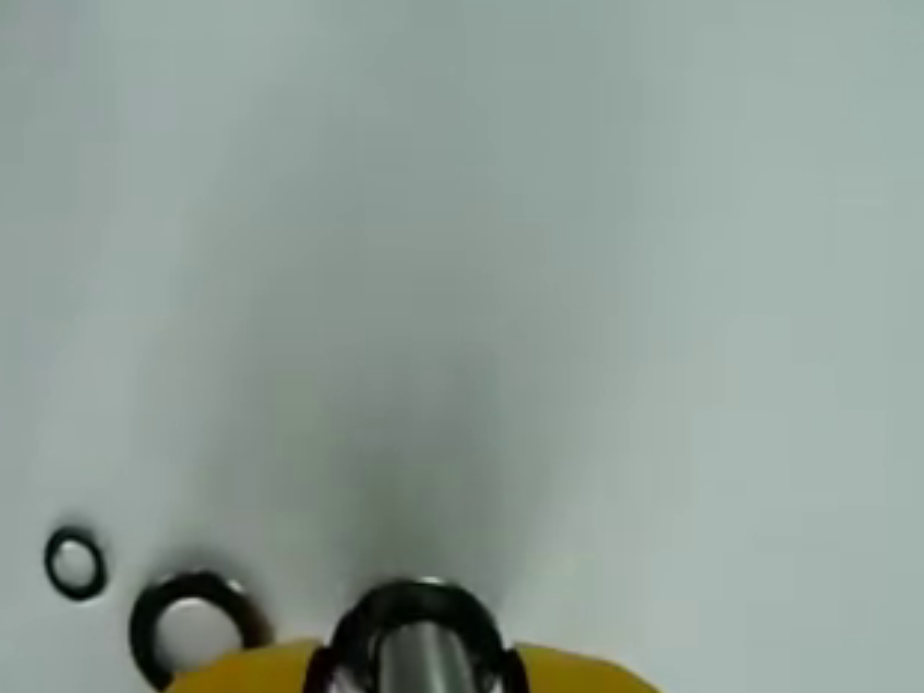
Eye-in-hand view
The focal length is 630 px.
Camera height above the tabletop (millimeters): 139
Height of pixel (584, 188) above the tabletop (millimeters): 0
